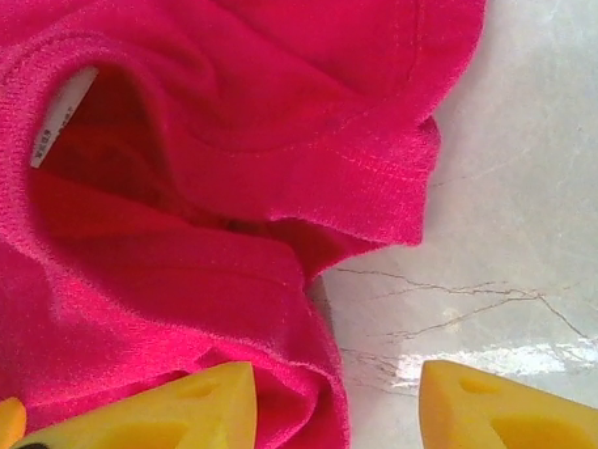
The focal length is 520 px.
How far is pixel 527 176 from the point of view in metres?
0.122

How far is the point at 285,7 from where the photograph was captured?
137 millimetres

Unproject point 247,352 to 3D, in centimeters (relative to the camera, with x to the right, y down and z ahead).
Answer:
(-1.3, 3.4, 14.0)

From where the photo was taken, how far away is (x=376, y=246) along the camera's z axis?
13.9cm

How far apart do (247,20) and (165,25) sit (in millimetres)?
23

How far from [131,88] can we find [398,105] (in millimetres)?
72

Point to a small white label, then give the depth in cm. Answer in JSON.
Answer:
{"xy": [56, 117], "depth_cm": 10.8}

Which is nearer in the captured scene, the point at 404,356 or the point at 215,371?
the point at 215,371

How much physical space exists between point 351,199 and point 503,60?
1.97 inches

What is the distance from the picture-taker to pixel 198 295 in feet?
0.409

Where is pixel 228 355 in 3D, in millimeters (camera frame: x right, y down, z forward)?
(-19, 36, 144)

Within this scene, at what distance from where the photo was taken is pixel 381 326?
15.0cm

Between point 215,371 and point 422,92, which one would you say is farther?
point 422,92

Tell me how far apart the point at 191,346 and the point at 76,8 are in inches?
4.11

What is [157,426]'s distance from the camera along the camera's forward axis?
0.240 feet

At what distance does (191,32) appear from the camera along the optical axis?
142 millimetres

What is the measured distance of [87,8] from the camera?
0.480 ft
